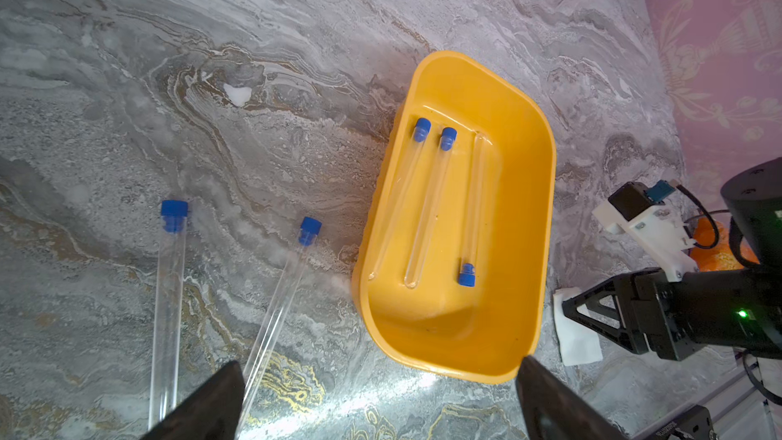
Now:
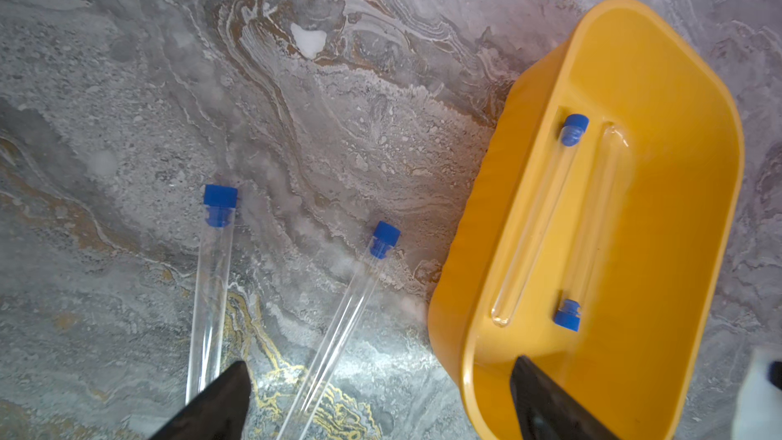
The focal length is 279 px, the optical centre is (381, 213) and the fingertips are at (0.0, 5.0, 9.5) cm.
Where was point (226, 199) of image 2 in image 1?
[178, 211]
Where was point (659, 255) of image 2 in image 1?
[519, 219]
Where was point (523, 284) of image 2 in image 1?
[426, 255]
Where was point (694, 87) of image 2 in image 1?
[512, 101]
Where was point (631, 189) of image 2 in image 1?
[501, 178]
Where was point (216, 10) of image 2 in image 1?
[165, 80]
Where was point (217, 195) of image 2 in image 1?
[171, 207]
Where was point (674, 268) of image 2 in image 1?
[527, 226]
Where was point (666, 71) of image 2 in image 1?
[492, 92]
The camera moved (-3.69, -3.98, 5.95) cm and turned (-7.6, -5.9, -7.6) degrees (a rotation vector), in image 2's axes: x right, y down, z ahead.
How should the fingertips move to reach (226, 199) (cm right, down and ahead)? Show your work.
Same point in image 1: (178, 211)
Lens distortion: small
With the camera's turn undone = (178, 211) rotated by (7.6, 5.9, 7.6) degrees = (221, 151)
Parallax in y = 151 - 199 = -48 px
Pixels from centre = 151 - 213 = -62 px
Depth = (focal length * move down - pixels from centre * move ahead) / parallax = (279 * (-3.98) - (-62) * 5.95) / (-48) = (-1110.42 - (-368.9)) / (-48) = -741.52 / (-48) = 15.4 cm
Right of the camera = (x - centre x) * depth / focal length = (226 - 381) * 15.4 / 279 = -8.6 cm
Down from the camera = (y - centre y) * depth / focal length = (199 - 213) * 15.4 / 279 = -0.8 cm
Offset = (right, down, depth) - fingertips = (-8.6, -0.8, 15.4) - (0.0, 5.0, 9.5) = (-8.6, -5.8, 5.9) cm
Between the fingers? no
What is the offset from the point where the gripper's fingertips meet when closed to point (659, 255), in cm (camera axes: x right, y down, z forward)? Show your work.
Same point in image 1: (519, 219)
Lens distortion: small
With the camera's turn undone = (519, 219) rotated by (7.6, 5.9, 7.6) degrees = (557, 203)
Parallax in x = 557 - 659 = -102 px
Pixels from centre = 557 - 381 = 176 px
Depth = (focal length * move right - pixels from centre * move ahead) / parallax = (279 * (-3.69) - 176 * 5.95) / (-102) = (-1029.51 - 1047.2) / (-102) = -2076.71 / (-102) = 20.4 cm
Right of the camera ~ 20.4 cm
Down from the camera ~ 2.8 cm
Offset = (right, down, depth) - fingertips = (20.4, 2.8, 20.4) - (0.0, 5.0, 9.5) = (20.4, -2.2, 10.9) cm
Between the fingers? no
